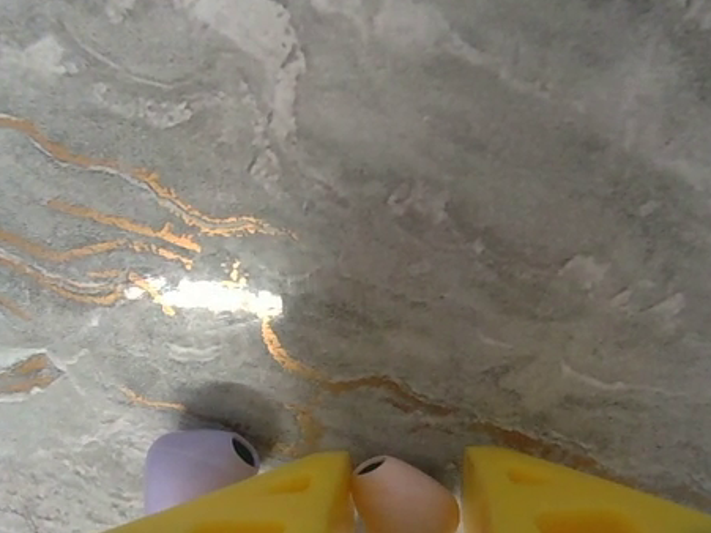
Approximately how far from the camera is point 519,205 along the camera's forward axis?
0.243 ft

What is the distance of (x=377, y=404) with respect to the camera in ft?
0.30

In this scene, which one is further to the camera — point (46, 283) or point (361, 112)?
point (46, 283)

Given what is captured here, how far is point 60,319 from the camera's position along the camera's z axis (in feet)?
0.32

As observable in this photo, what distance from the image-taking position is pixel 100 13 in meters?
0.08

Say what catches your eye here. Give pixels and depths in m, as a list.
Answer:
- pale pink earbud (404, 524): 0.085 m
- table (527, 101): 0.069 m

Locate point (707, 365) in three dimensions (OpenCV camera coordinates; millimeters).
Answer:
(46, 13, 77)

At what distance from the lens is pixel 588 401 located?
83 mm

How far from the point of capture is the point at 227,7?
72 millimetres

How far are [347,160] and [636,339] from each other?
0.04 meters

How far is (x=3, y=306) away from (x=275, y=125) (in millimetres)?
55

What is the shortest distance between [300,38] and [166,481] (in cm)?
6.4

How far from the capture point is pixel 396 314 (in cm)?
8.4

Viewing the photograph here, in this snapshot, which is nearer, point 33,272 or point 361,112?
point 361,112

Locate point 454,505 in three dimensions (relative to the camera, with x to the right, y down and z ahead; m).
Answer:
(0.015, 0.035, 0.090)

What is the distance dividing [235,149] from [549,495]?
0.06 metres

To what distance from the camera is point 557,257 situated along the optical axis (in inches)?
2.97
